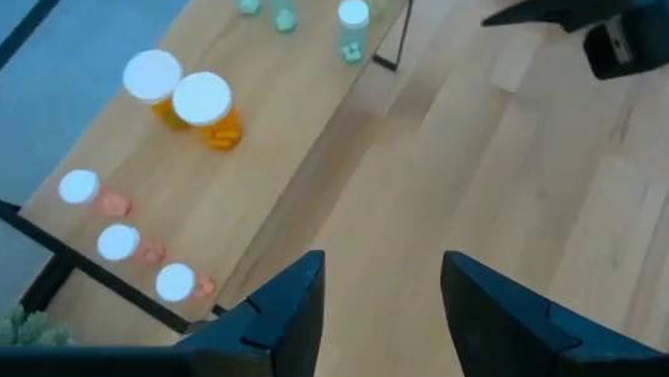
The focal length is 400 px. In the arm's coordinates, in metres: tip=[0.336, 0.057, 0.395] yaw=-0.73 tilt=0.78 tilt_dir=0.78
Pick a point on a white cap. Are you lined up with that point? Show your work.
White cap: at (154, 72)
Spot straight below the gripper: (334, 364)
Gap right in the picture: about -0.156 m
Gap up in the picture: about 0.207 m
Picture right, in the arm's axes = (cos(yaw), sin(yaw)) = (cos(-0.73), sin(-0.73)) = (0.745, -0.667)
Picture up, in the arm's axes = (-sin(yaw), cos(yaw)) = (0.667, 0.745)
Move = gap right * picture right + gap up * picture up = -0.156 * (0.745, -0.667) + 0.207 * (0.667, 0.745) = (0.022, 0.258) m
New position = tip + move = (0.336, 0.057) + (0.022, 0.258) = (0.358, 0.315) m
Distance to move = sqrt(0.022^2 + 0.258^2) = 0.259 m
Lined up (within 0.02 m)? 0.259 >= 0.02, so no
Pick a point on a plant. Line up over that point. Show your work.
Plant: at (15, 330)
Spot straight below the gripper: (334, 364)
Gap right in the picture: about -0.299 m
Gap up in the picture: about 0.022 m
Picture right, in the arm's axes = (cos(yaw), sin(yaw)) = (cos(-0.73), sin(-0.73)) = (0.745, -0.667)
Picture up, in the arm's axes = (-sin(yaw), cos(yaw)) = (0.667, 0.745)
Move = gap right * picture right + gap up * picture up = -0.299 * (0.745, -0.667) + 0.022 * (0.667, 0.745) = (-0.208, 0.216) m
New position = tip + move = (0.336, 0.057) + (-0.208, 0.216) = (0.128, 0.273) m
Distance to move = sqrt((-0.208)^2 + 0.216^2) = 0.300 m
Lined up to begin with (within 0.02 m)? 0.300 >= 0.02, so no
